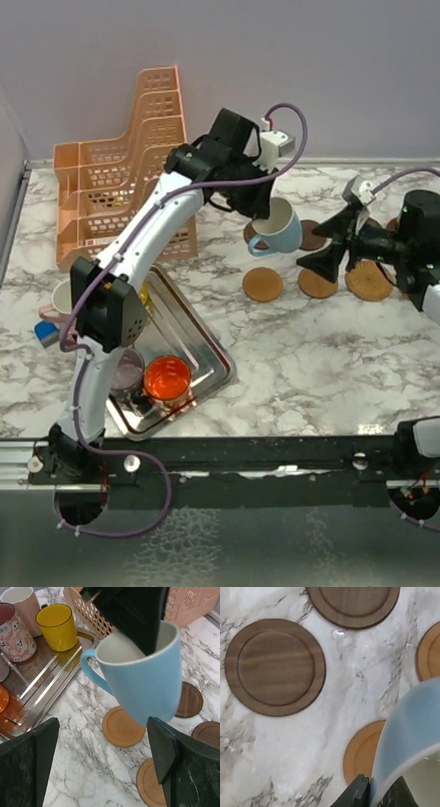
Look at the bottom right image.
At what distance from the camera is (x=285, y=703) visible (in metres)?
0.335

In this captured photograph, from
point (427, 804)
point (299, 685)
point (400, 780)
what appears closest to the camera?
point (400, 780)

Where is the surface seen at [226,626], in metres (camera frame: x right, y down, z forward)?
(-0.092, -0.062, 0.344)

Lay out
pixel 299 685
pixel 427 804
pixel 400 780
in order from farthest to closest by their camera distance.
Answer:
1. pixel 299 685
2. pixel 427 804
3. pixel 400 780

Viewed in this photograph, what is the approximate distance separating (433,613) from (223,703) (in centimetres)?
22.1

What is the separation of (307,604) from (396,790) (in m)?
0.264

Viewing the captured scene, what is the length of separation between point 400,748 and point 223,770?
10.32 inches

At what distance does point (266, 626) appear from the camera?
0.338 meters

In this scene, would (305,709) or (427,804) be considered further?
(305,709)

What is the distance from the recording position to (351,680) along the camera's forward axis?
1.125 feet

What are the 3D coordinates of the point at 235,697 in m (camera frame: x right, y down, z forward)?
(-0.084, 0.001, 0.335)

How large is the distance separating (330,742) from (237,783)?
0.095 meters

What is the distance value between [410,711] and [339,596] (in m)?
0.225

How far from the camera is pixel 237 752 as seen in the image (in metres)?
0.339

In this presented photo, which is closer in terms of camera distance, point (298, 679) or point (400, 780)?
point (400, 780)

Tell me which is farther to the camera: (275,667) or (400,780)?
(275,667)

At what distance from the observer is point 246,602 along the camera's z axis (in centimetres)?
34.5

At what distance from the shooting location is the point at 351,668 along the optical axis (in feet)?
1.126

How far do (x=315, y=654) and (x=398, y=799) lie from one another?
24.5 cm

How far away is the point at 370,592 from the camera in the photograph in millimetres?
340

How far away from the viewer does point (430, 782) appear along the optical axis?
0.177m

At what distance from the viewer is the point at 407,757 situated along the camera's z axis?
0.337ft

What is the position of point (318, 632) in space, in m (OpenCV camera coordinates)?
(-0.009, -0.061, 0.345)
